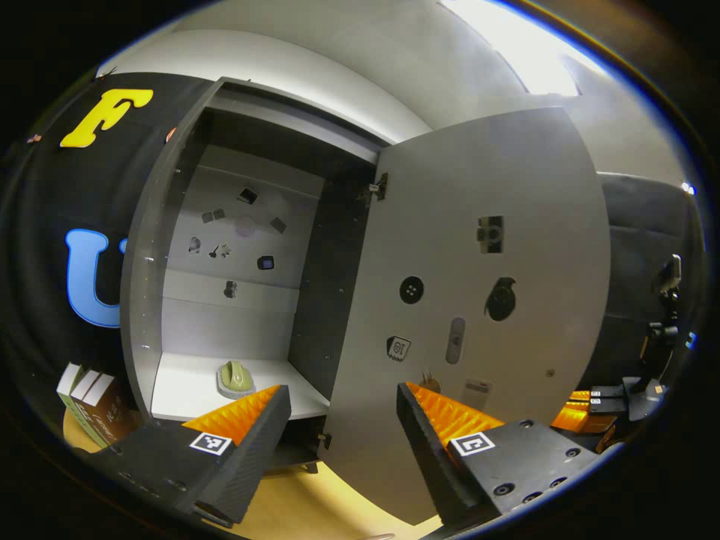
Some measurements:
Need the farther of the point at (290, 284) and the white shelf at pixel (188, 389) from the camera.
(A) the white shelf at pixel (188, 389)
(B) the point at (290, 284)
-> (B) the point at (290, 284)
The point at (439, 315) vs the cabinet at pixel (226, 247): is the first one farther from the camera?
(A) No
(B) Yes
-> (A) No
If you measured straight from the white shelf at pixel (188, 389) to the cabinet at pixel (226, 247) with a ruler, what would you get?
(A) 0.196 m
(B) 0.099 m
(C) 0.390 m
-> (C) 0.390 m
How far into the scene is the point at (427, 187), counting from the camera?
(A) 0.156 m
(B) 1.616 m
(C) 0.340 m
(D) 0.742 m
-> (C) 0.340 m
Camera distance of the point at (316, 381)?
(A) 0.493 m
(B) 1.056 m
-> (A) 0.493 m
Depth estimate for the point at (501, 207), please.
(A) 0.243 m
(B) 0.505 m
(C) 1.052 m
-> (A) 0.243 m
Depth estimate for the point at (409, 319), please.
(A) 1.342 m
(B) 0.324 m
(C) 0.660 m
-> (B) 0.324 m
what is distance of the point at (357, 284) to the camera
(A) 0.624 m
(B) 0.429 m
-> (B) 0.429 m
